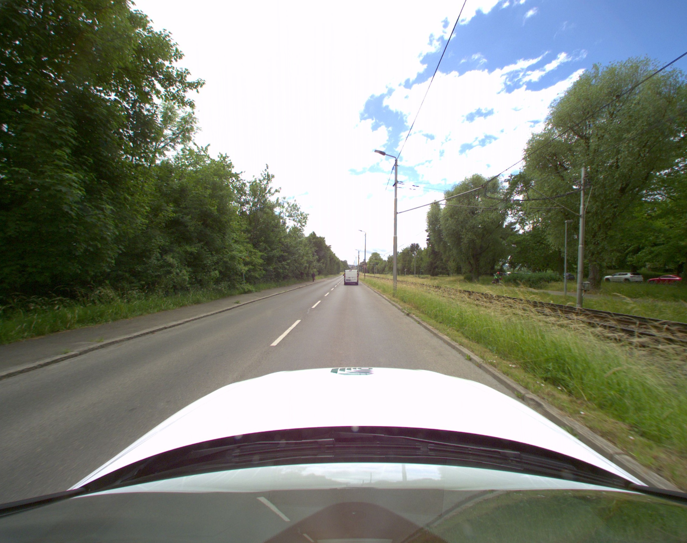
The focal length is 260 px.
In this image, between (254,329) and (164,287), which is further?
(164,287)

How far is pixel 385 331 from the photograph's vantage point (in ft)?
21.6

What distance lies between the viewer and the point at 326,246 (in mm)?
79223

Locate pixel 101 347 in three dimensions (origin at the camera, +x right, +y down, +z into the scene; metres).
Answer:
(-5.22, 1.63, 5.43)

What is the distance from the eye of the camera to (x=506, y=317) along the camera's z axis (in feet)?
13.9

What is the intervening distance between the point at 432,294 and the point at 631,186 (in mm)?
22971

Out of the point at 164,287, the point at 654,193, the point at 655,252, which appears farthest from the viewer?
the point at 654,193

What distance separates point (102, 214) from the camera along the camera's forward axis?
7882mm

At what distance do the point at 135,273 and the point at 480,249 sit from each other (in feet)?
148

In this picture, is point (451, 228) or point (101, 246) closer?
point (101, 246)

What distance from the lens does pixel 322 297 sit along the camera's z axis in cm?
1566

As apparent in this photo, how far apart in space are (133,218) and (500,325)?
448 inches

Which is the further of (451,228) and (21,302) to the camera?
(451,228)

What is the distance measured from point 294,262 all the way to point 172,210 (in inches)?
726

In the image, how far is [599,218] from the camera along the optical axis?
20119mm

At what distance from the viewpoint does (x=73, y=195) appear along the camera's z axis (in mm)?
5956

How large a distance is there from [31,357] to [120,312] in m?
3.87

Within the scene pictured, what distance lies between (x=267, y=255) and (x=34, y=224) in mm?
16907

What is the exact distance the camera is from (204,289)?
13.7 metres

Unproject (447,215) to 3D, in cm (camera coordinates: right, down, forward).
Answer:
(1576, -849, 4100)

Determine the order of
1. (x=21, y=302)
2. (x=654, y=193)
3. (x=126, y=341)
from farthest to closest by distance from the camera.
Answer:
(x=654, y=193), (x=21, y=302), (x=126, y=341)

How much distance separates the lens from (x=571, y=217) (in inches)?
878

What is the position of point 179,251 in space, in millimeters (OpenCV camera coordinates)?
(-7709, -826, 11757)
